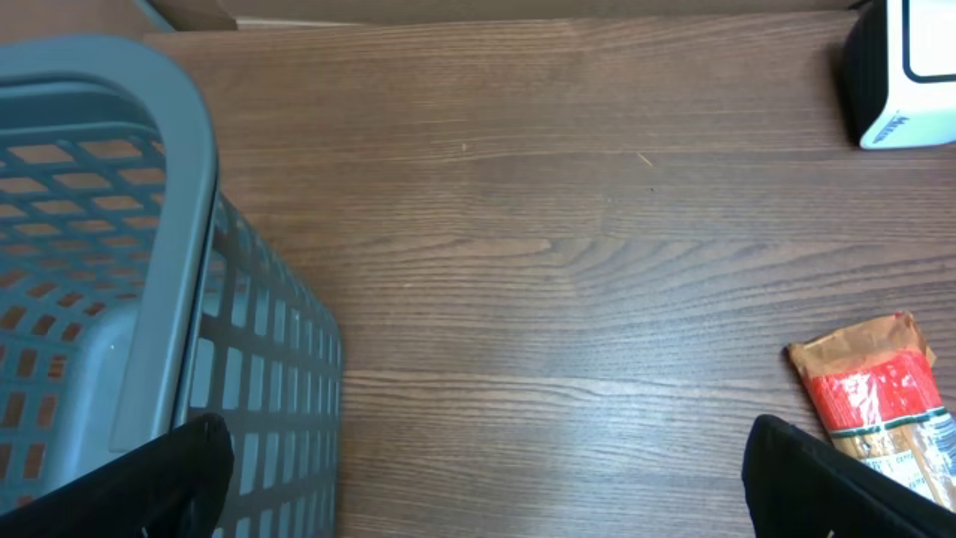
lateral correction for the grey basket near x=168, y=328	Left.
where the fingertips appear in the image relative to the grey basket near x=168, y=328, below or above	Below.
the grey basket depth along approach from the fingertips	2 inches.
